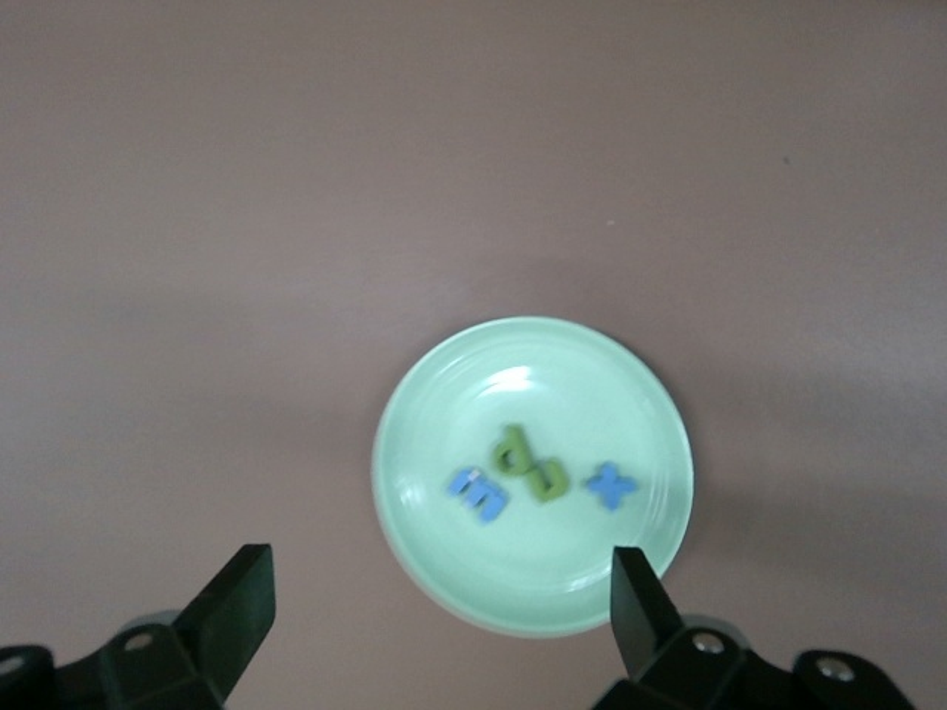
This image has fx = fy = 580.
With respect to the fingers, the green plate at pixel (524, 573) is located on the right.
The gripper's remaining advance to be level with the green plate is 8.1 inches.
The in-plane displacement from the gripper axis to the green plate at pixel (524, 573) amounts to 1.6 inches right and 3.8 inches down.
